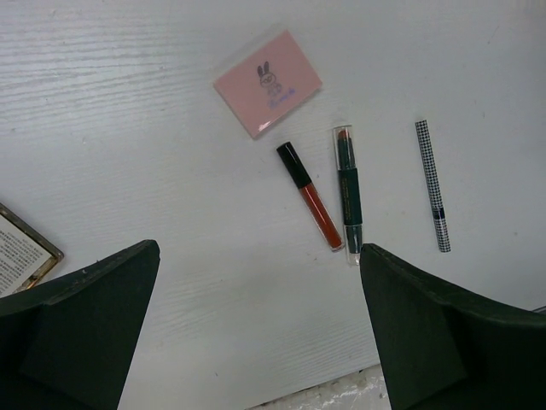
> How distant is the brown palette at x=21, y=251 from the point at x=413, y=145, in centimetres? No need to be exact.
33 centimetres.
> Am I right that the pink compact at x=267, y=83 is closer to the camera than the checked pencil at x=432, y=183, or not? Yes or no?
Yes.
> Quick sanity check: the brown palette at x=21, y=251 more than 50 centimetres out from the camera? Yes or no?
No.
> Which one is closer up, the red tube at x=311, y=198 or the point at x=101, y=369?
The point at x=101, y=369.
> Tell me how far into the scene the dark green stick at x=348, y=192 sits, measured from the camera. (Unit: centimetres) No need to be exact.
28 centimetres.
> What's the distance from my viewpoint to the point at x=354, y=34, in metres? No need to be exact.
0.28 metres.
